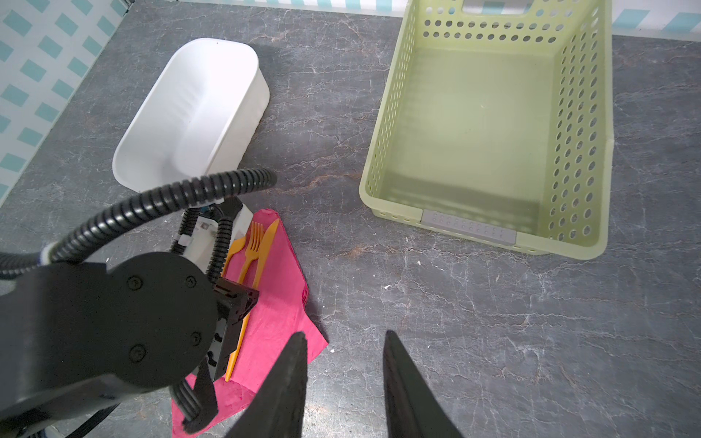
**So in this frame, is the gripper off to the left or the right of the knife located at 268,236?
(A) left
(B) right**
(B)

**Would the gripper's fingertips be past the pink paper napkin located at 278,318 after a 6.6 cm push forward?
(A) Yes
(B) No**
(B)

**If the robot moves its gripper to the right, does the gripper move toward the pink paper napkin located at 278,318?
(A) Yes
(B) No**
(B)

**If the gripper moves 10 cm straight forward, do its fingertips overshoot the position level with the knife located at 268,236?
(A) No
(B) Yes**
(A)

**From the pink paper napkin located at 278,318, which vertical direction in the image leads to the knife located at 268,236? Pick up or down.
(A) down
(B) up**
(B)

